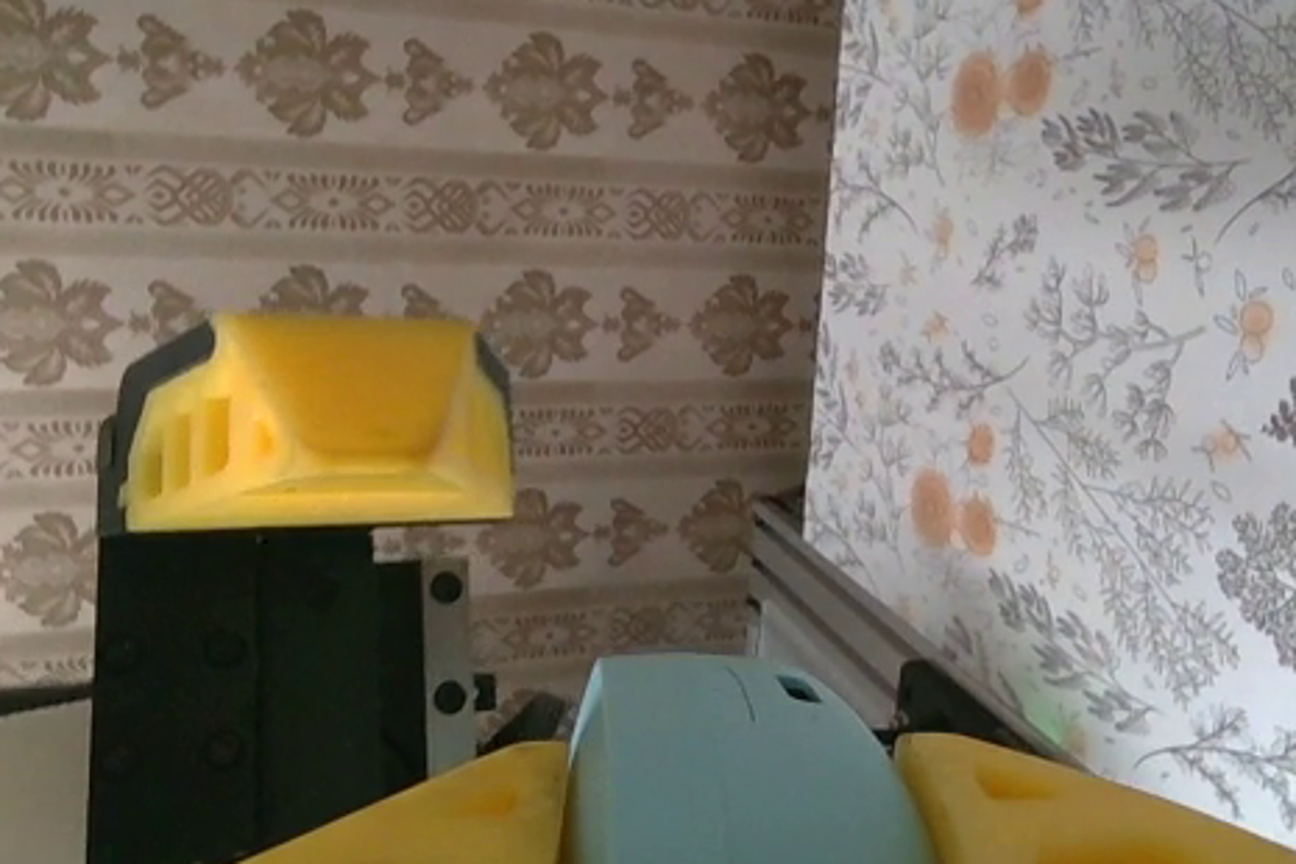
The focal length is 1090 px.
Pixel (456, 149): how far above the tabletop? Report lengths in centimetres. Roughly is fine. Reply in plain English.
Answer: Its height is 21 cm.
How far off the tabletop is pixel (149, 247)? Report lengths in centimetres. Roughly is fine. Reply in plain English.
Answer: It's 37 cm up.
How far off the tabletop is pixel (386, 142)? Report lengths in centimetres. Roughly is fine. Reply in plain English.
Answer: It's 25 cm up.
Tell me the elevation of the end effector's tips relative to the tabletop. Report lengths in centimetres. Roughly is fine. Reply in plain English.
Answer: The drop is 26 cm.
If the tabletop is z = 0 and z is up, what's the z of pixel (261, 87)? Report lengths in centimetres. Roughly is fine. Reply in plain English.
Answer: It's 31 cm up.
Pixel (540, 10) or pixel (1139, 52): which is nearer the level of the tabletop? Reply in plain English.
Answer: Pixel (1139, 52) is lower.
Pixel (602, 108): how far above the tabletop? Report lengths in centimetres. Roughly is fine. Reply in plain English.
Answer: It's 12 cm up.
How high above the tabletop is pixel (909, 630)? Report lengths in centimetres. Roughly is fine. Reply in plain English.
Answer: It's 0 cm up.
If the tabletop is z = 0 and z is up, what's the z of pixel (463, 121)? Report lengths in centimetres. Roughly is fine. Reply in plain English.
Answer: Its height is 20 cm.
